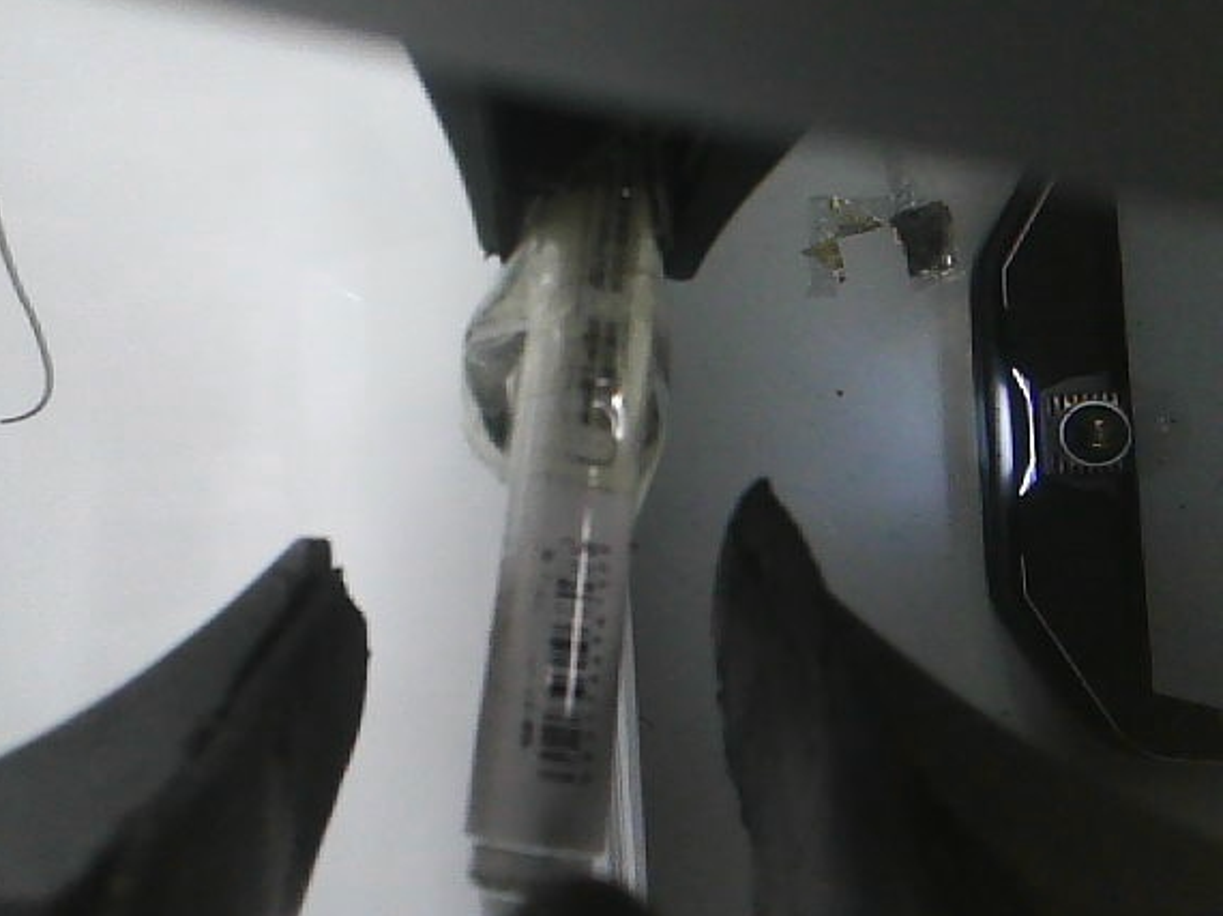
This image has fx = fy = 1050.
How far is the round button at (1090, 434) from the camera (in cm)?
76.5
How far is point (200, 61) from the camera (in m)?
0.311
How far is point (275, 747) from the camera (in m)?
0.093
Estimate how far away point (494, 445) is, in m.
0.120
